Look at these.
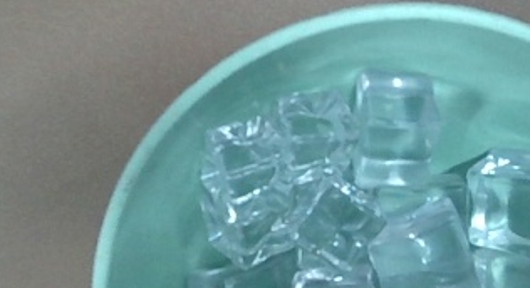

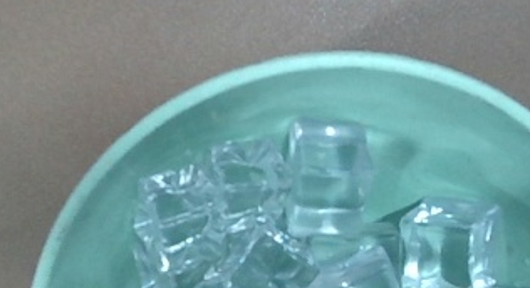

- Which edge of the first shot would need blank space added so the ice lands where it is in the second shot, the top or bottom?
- Top.
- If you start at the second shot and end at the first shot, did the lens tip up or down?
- Down.
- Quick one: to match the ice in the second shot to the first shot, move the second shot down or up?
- Up.
